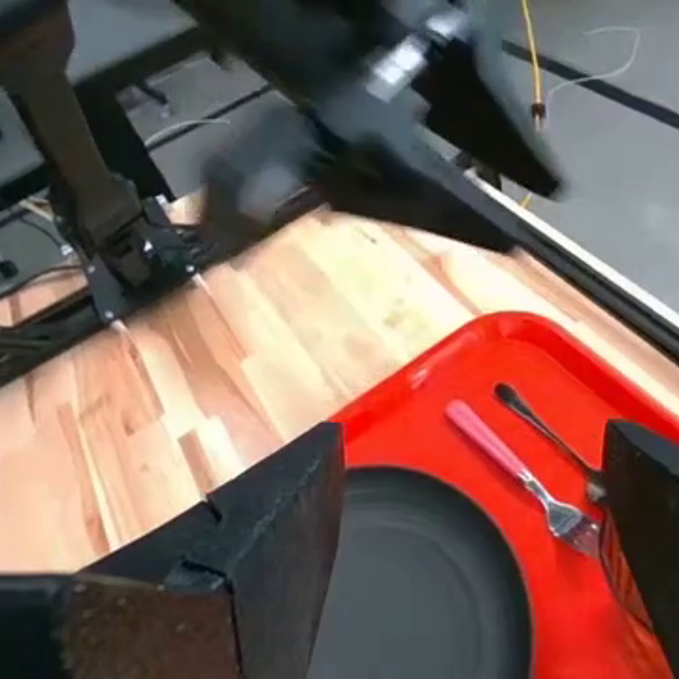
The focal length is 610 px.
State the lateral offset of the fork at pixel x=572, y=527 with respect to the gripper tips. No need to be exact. I'd say 103 mm to the right.
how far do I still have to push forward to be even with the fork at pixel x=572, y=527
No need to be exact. About 289 mm, forward only.
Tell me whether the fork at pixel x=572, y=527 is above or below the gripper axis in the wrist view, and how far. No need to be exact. Nudge it 239 mm down.
